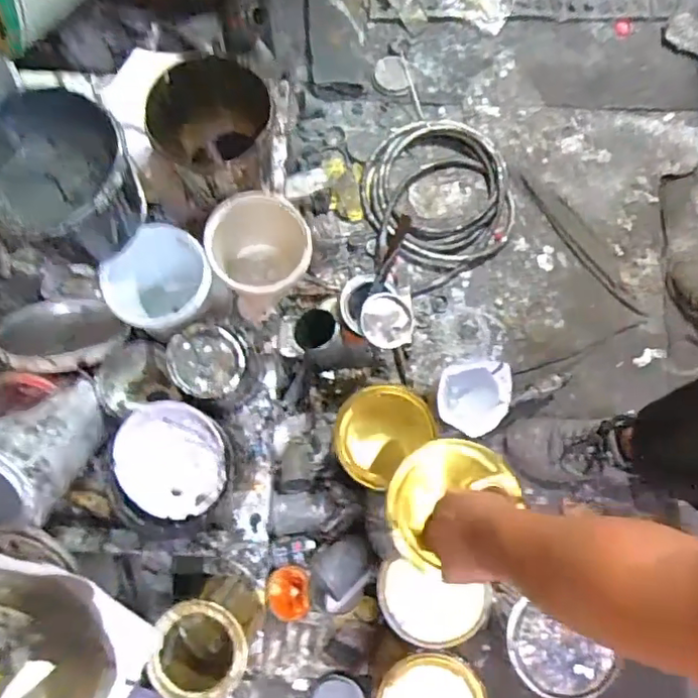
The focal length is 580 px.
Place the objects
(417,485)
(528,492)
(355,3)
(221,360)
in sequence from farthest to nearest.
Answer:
1. (355,3)
2. (528,492)
3. (417,485)
4. (221,360)

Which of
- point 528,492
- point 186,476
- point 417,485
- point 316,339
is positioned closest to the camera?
point 186,476

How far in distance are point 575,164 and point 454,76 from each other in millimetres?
336

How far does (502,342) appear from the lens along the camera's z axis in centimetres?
118.5

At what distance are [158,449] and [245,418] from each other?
0.13 m

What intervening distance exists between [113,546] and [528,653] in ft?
2.22

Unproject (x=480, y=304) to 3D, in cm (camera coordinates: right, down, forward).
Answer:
(26.9, -9.2, 119.5)

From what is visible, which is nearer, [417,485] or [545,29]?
[417,485]

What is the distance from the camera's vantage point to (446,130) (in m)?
1.26

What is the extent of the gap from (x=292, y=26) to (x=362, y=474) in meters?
0.89

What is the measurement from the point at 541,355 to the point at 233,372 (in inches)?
32.53

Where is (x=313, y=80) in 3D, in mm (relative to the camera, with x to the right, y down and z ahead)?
(-80, -602, 1308)

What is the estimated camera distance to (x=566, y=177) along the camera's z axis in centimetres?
127.1

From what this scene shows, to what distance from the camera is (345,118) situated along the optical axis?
4.261 feet

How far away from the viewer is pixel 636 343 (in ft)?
3.90

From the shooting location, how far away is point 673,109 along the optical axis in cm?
130.5

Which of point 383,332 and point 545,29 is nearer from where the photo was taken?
point 383,332

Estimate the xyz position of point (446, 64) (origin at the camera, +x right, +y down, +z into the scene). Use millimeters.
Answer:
(221, -646, 1323)

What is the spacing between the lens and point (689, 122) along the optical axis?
129.4cm

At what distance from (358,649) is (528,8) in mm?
1413

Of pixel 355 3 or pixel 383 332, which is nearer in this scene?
pixel 383 332

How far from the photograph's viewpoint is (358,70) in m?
1.31

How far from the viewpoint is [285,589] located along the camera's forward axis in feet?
3.50
